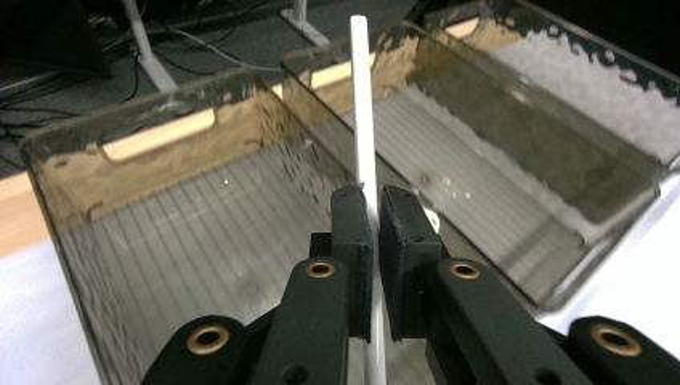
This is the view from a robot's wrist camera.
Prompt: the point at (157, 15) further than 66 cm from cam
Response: yes

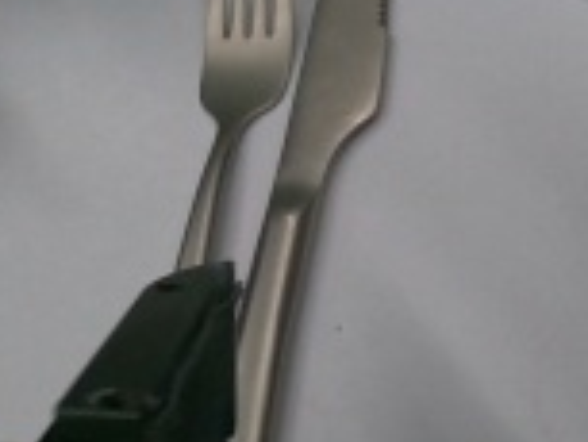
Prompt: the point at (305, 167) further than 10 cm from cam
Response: yes

